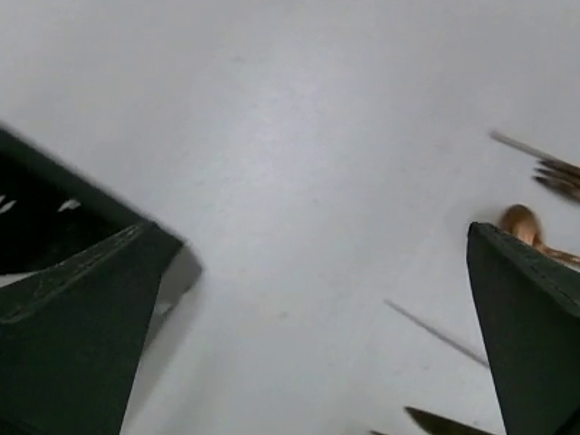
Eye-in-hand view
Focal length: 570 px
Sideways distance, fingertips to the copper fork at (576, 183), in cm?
19.0 centimeters to the right
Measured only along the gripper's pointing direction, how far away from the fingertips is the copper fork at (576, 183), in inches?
Approximately 7.0 inches
